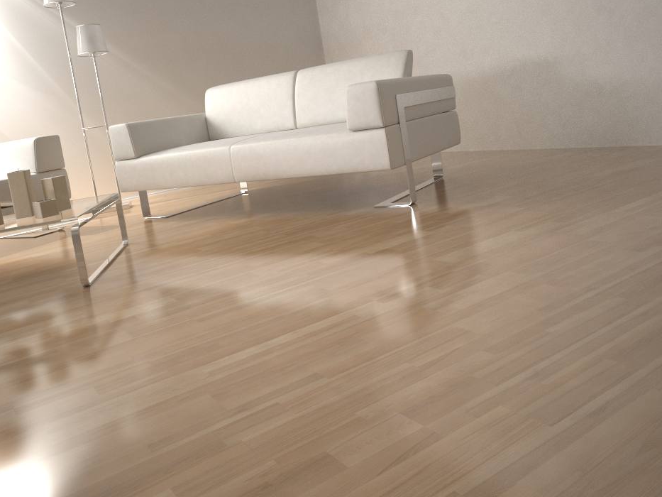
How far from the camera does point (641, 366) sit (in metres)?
1.06

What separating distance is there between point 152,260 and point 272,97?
1.51m

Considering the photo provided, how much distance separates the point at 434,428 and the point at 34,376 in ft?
3.15

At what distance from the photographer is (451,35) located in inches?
176

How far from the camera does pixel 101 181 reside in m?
4.93

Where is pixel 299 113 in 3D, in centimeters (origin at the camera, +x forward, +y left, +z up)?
(354, 19, 78)

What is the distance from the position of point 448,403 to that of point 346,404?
0.17m

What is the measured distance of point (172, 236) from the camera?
9.80 ft

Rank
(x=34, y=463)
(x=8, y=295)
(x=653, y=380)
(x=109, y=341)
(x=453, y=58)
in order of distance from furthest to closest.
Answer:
(x=453, y=58) → (x=8, y=295) → (x=109, y=341) → (x=34, y=463) → (x=653, y=380)

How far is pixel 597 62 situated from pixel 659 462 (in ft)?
10.8

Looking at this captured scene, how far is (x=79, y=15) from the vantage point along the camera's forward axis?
15.3ft

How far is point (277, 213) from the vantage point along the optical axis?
3.18 meters

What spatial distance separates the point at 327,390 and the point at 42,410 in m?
0.57

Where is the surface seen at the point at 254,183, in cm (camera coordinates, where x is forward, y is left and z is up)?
(475, 59, 50)

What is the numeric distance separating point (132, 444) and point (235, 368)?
0.28 metres

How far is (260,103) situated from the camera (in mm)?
3681

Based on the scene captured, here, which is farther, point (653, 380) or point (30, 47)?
point (30, 47)

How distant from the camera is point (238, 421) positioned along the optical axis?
1.10 metres

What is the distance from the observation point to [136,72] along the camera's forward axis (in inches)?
195

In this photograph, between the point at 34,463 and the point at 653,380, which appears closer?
the point at 653,380

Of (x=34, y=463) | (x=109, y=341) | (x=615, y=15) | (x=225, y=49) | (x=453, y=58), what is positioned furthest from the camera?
(x=225, y=49)

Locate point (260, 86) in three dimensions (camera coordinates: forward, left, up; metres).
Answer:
(3.69, 0.43, 0.98)
